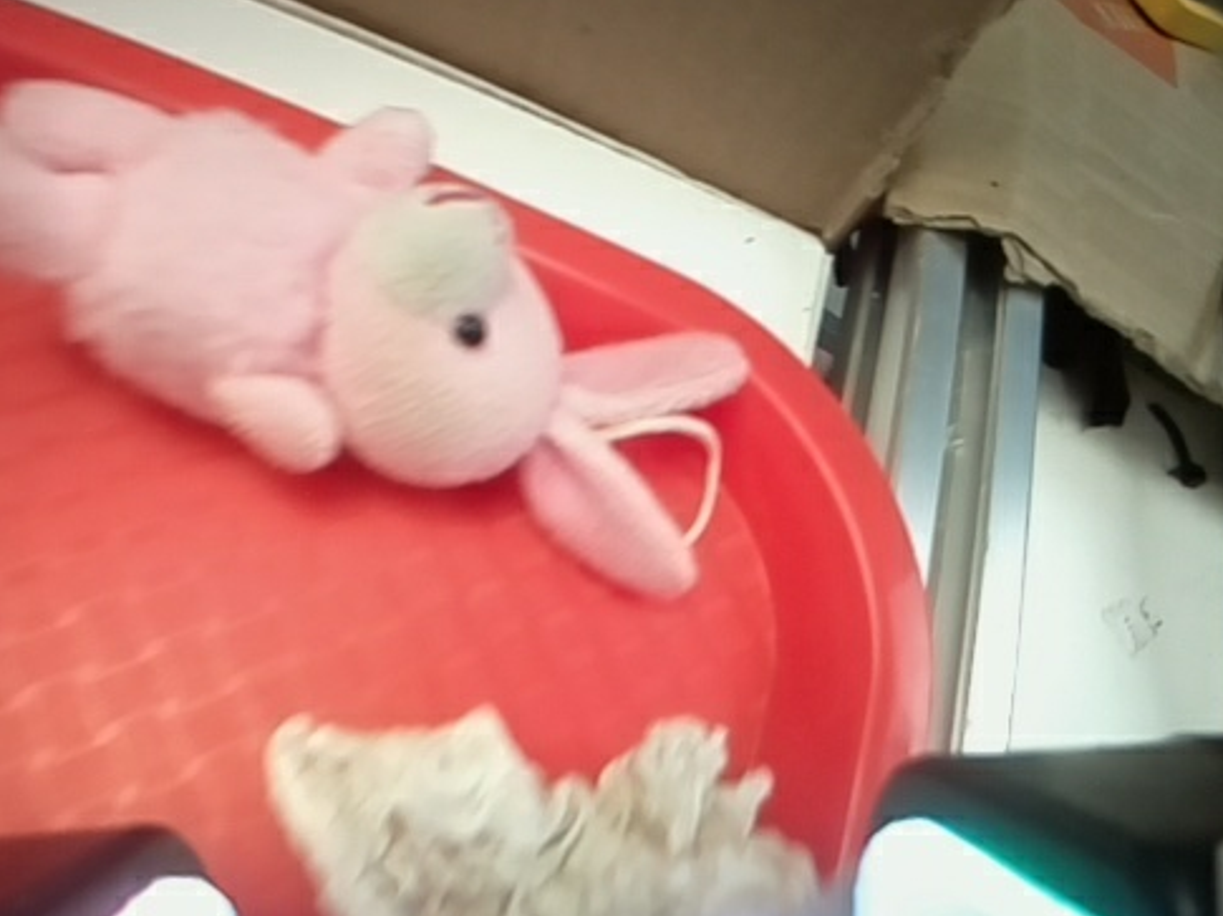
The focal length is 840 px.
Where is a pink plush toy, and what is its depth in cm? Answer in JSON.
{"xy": [324, 304], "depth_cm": 10.5}
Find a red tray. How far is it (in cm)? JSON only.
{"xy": [64, 606], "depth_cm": 11.0}
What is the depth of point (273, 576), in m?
0.118
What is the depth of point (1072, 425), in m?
0.194
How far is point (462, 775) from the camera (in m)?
0.096
